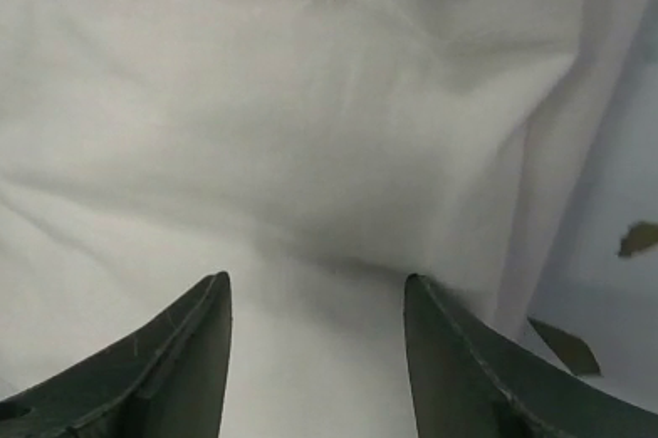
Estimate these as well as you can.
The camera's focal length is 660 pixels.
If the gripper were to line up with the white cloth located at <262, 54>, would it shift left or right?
I'd say left.
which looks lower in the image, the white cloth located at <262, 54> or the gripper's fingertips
The gripper's fingertips are lower in the image.
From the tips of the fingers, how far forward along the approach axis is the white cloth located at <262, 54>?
Close to 1.5 inches.
